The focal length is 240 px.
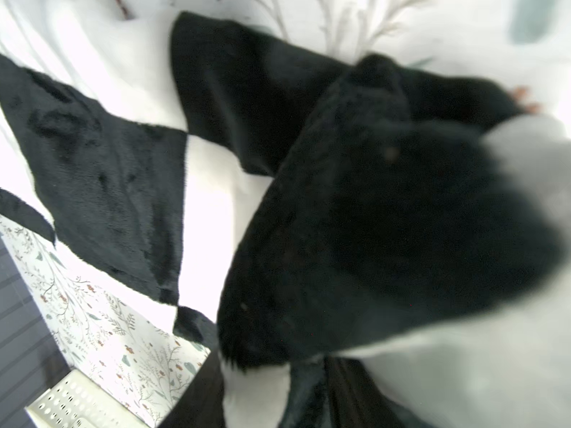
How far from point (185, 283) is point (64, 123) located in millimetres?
125

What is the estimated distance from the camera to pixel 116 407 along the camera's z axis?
497 millimetres

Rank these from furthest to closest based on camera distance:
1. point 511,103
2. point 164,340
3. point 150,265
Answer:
point 164,340
point 150,265
point 511,103

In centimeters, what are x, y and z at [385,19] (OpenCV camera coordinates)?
(4.2, -7.6, 10.0)

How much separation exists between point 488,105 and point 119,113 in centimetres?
16.6

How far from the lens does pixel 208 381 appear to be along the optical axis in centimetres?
6.9

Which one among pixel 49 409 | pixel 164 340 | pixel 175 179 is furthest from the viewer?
pixel 49 409

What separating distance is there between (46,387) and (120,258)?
63.6cm

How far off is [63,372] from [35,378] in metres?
0.063

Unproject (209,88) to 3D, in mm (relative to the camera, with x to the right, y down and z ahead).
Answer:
(-32, -49, 101)

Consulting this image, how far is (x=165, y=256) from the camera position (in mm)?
170

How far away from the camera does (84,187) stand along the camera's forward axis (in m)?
0.160

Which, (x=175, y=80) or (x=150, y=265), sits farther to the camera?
(x=150, y=265)

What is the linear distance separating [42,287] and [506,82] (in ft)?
1.999

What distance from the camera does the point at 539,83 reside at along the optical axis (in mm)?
91

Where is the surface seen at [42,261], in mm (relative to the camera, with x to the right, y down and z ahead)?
(-360, 66, 359)

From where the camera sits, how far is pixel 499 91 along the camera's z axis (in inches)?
3.71

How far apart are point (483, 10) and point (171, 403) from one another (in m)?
0.534

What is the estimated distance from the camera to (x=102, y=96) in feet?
0.376

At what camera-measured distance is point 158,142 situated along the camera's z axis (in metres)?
0.131

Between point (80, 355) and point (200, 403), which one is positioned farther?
point (80, 355)

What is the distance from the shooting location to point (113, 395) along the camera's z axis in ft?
1.666

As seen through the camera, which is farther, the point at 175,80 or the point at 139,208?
the point at 139,208
